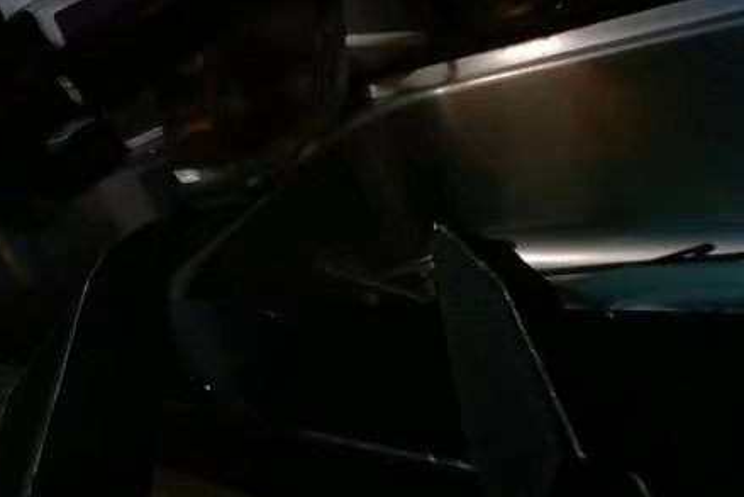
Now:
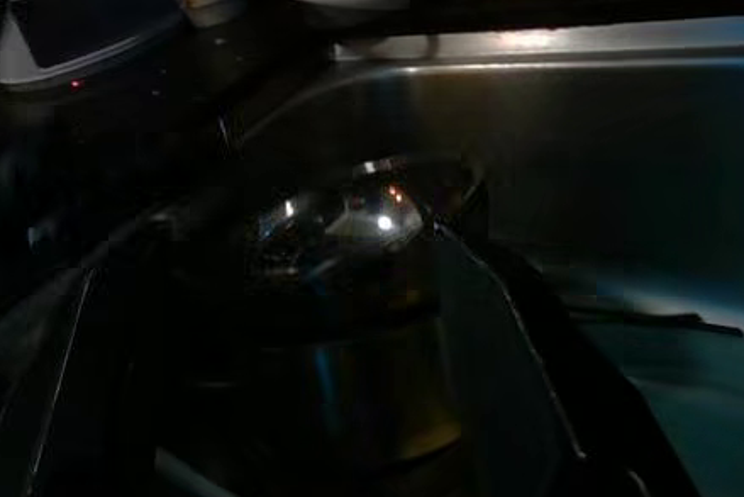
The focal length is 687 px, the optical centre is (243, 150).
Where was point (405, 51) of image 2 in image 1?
[431, 78]
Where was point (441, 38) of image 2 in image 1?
[458, 62]
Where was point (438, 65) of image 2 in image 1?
[460, 83]
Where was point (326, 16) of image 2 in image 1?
[358, 60]
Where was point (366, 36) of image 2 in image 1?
[396, 73]
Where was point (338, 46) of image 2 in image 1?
[372, 86]
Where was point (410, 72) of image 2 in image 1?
[438, 92]
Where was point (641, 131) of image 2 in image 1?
[633, 103]
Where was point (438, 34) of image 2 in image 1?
[455, 60]
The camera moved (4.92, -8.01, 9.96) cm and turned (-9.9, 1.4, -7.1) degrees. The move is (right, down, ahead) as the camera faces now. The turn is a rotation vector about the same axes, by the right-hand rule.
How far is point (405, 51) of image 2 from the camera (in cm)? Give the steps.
Match in image 1: (431, 78)
Lens distortion: small
Corrected for the turn = (431, 78) rotated by (9.9, -1.4, 7.1) degrees = (434, -20)
Disparity in y = -20 − 51 = -71 px
Pixels from centre = -20 − 150 = -170 px
Depth = (focal length × move down − pixels from centre × move ahead) / disparity = (687 × (-8.01) − (-170) × 9.96) / (-71) = (-5502.87 − (-1693.2)) / (-71) = -3809.67 / (-71) = 53.7 cm
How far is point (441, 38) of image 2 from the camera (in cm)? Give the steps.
Match in image 1: (458, 62)
Lens distortion: small
Corrected for the turn = (458, 62) rotated by (9.9, -1.4, 7.1) degrees = (464, -34)
Disparity in y = -34 − 38 = -72 px
Pixels from centre = -34 − 150 = -184 px
Depth = (focal length × move down − pixels from centre × move ahead) / disparity = (687 × (-8.01) − (-184) × 9.96) / (-72) = (-5502.87 − (-1832.64)) / (-72) = -3670.23 / (-72) = 51.0 cm
